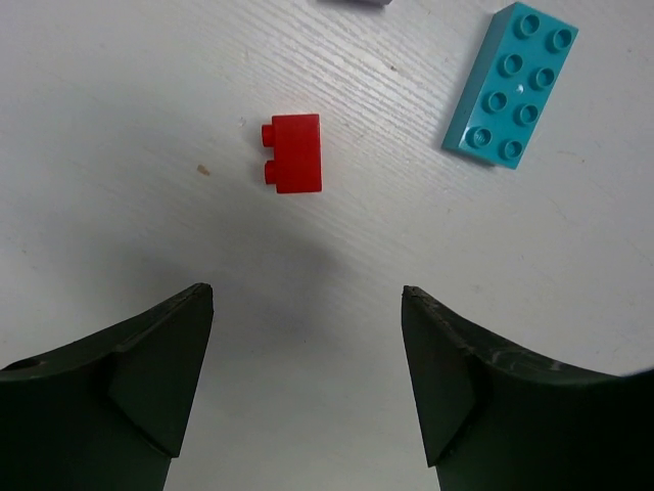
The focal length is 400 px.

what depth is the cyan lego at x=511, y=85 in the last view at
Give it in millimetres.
about 175 mm
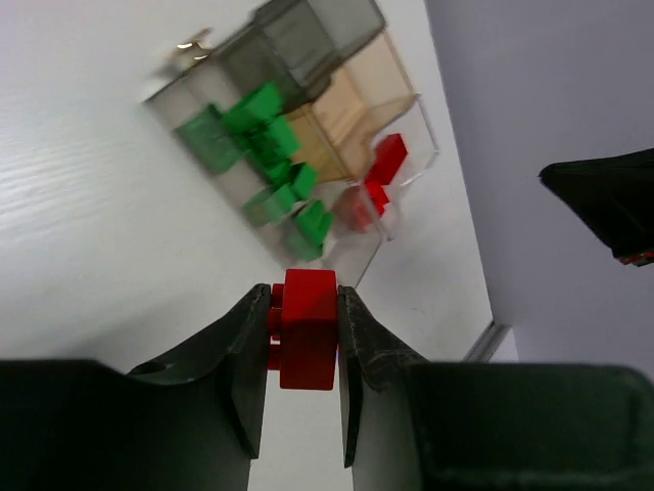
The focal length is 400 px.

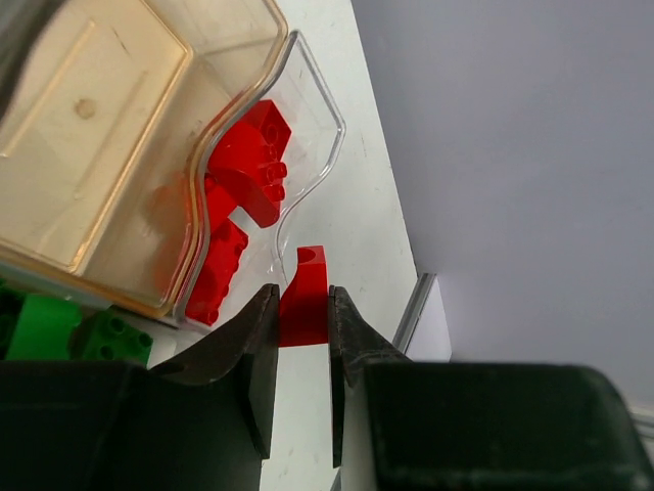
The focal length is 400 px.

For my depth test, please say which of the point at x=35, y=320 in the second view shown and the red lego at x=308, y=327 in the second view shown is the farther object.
the point at x=35, y=320 in the second view shown
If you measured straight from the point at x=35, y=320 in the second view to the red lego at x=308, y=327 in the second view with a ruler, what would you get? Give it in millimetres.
about 208 mm
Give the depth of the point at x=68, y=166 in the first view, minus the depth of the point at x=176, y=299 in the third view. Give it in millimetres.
28 mm
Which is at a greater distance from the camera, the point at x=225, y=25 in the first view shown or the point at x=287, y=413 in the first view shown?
the point at x=287, y=413 in the first view shown
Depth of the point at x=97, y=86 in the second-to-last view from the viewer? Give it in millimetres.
about 273 mm
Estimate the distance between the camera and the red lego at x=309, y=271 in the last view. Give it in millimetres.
about 137 mm
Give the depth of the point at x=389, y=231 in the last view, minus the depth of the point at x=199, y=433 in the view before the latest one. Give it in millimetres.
455 mm
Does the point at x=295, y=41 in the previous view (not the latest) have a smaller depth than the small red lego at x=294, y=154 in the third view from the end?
no
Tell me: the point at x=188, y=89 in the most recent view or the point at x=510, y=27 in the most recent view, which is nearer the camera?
the point at x=188, y=89 in the most recent view
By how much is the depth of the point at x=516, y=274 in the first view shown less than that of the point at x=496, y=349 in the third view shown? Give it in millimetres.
538 mm
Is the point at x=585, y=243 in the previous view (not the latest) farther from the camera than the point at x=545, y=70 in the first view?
yes
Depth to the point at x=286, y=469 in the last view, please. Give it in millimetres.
about 350 mm
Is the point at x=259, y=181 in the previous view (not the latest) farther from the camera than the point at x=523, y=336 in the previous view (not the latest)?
no
